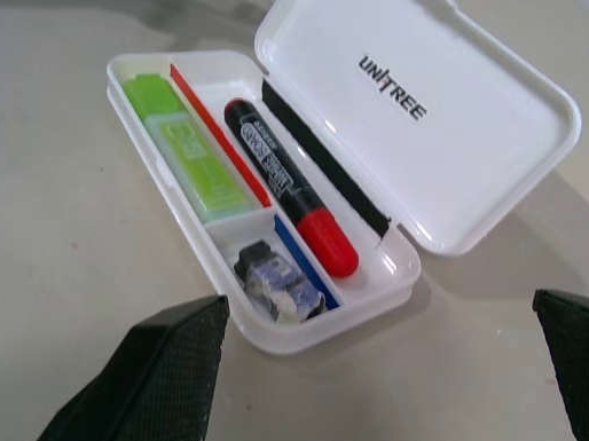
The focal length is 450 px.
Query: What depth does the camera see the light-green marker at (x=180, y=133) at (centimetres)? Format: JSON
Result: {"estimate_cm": 21.7}
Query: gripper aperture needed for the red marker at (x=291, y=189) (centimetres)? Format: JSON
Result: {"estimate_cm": 1.8}
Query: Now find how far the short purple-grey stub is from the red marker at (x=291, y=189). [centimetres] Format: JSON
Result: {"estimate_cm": 5.5}
